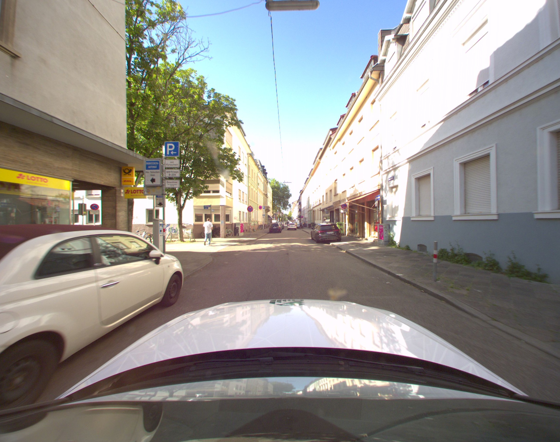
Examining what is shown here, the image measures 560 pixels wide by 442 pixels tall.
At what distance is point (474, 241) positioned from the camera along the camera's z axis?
652cm

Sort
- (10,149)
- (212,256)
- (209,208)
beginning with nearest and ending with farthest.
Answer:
(10,149)
(212,256)
(209,208)

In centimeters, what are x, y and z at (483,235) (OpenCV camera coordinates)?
(589, 46, 618)

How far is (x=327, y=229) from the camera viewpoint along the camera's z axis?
49.0 feet

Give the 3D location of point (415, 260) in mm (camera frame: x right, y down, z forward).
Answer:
(4642, 1432, 7415)

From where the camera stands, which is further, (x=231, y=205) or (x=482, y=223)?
(x=231, y=205)

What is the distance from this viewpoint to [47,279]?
1943 millimetres

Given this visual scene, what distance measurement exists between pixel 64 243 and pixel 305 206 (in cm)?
6450

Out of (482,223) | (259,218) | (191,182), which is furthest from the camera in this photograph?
(259,218)

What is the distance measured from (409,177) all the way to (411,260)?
4526mm

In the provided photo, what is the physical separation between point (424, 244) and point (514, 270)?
3.76 metres

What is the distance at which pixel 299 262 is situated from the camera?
7.61 m

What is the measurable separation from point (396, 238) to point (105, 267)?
11888 millimetres

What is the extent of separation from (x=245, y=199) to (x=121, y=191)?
21571mm

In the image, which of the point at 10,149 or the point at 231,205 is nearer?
the point at 10,149

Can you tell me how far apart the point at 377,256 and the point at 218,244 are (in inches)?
398

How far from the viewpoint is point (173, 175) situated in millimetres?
5913

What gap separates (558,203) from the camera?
4.64 meters

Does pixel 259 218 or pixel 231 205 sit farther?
pixel 259 218

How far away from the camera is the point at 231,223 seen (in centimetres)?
2259

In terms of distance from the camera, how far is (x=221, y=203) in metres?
19.6

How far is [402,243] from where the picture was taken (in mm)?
10567

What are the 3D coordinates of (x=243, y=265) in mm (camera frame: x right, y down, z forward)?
(-1398, 1579, 7322)
